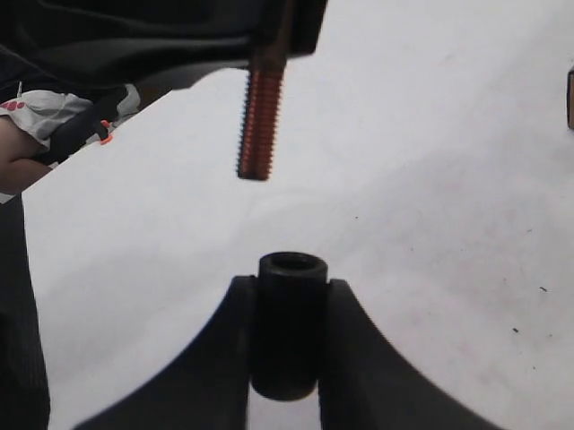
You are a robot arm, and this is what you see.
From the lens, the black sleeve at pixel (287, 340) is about 11 cm away.
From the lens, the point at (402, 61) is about 45 cm away.
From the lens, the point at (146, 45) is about 12 cm away.
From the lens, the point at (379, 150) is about 37 cm away.
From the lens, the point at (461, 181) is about 32 cm away.
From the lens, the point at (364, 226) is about 33 cm away.
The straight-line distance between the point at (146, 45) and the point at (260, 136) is 4 cm.
